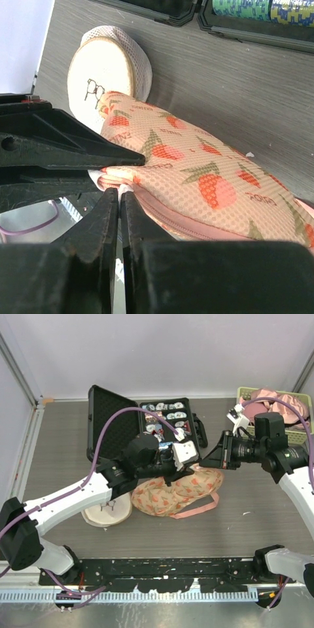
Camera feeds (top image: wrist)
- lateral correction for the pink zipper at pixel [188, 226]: right
